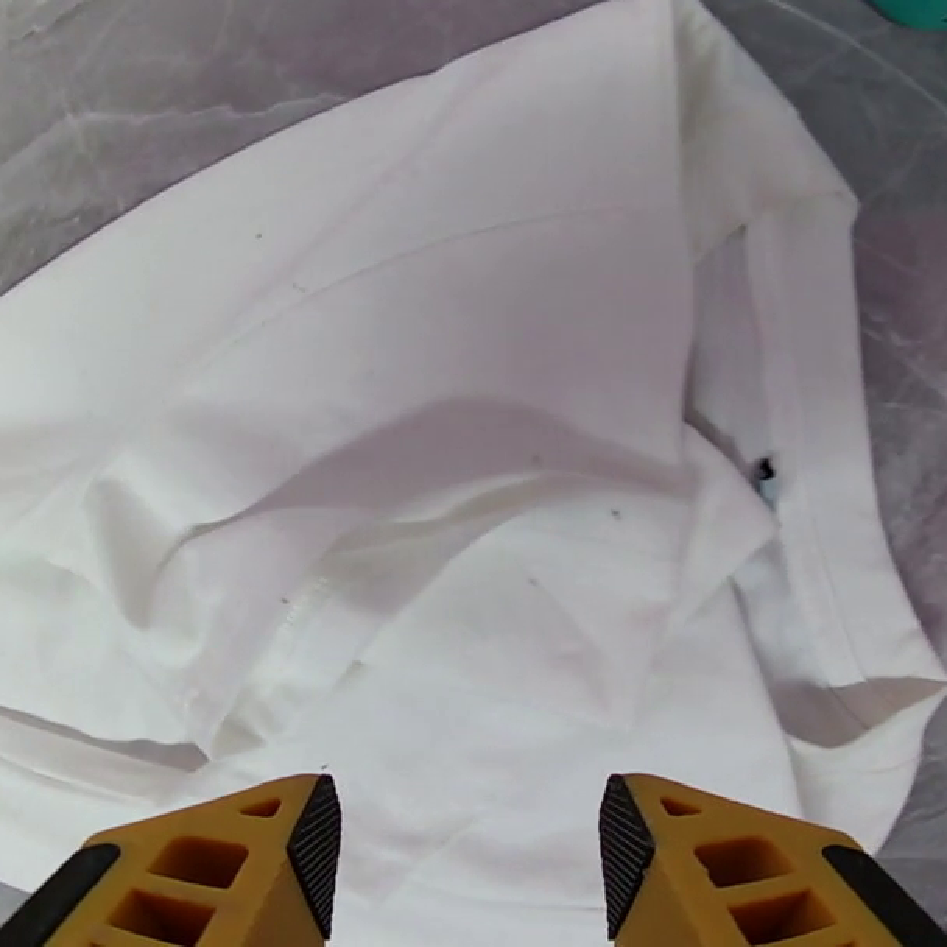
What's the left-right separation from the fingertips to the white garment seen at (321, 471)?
Left by 46 millimetres
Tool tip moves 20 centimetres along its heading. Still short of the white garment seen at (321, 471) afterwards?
No
